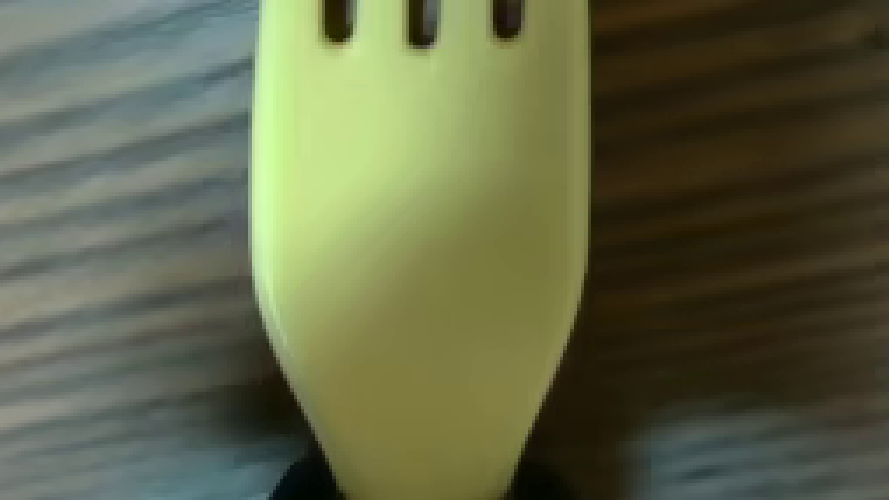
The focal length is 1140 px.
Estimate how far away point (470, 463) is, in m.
0.083
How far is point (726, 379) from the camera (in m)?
0.094
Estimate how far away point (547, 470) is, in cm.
9.2
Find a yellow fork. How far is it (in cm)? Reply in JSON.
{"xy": [421, 138], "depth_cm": 8.1}
